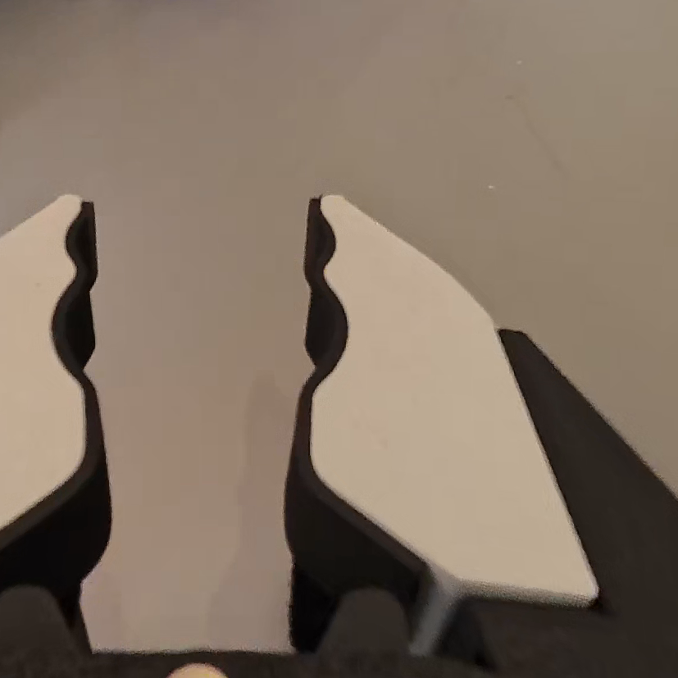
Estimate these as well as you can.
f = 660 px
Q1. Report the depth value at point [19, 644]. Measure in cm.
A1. 5.6 cm

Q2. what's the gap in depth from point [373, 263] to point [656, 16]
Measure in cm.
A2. 14.6 cm

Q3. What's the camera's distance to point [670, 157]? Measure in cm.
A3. 22.6 cm

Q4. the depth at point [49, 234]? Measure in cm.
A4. 10.3 cm

